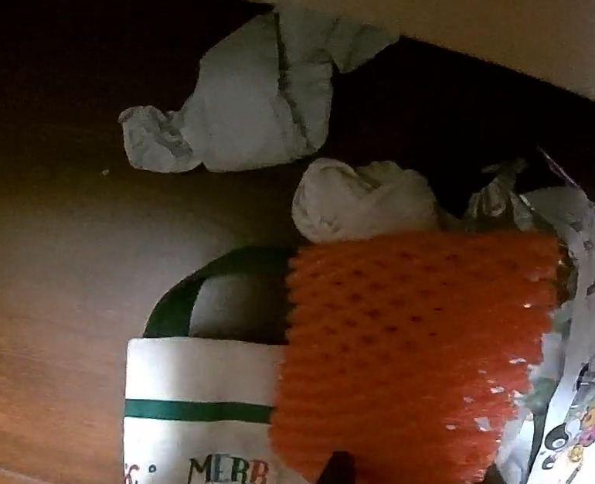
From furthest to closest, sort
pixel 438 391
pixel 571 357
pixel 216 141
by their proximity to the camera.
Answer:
pixel 216 141 > pixel 571 357 > pixel 438 391

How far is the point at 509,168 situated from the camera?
7.43 inches

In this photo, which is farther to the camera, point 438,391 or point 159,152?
point 159,152

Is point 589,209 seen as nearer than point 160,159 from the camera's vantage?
Yes

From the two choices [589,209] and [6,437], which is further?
[6,437]

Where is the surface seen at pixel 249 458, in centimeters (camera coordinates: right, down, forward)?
(-1.8, 7.4, 19.1)

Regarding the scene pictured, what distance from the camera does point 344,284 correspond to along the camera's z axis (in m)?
0.15

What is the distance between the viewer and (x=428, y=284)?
136mm

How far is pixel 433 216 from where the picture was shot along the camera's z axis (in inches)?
7.50

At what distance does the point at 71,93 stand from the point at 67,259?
6.5cm

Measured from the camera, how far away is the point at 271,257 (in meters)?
0.21

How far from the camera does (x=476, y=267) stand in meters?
0.14

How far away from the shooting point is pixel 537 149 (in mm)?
223

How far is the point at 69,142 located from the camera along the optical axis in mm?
215

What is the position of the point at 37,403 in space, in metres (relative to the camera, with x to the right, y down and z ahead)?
(-0.107, 0.059, 0.210)

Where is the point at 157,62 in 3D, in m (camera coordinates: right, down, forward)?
(-0.057, -0.071, 0.218)

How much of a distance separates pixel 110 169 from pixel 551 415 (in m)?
0.18

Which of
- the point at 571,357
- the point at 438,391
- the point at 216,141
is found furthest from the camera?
the point at 216,141

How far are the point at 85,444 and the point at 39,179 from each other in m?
0.10

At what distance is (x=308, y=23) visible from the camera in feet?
0.64

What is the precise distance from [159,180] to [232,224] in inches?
1.31

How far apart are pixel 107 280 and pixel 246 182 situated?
64 millimetres

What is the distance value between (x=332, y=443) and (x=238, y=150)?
0.11 metres
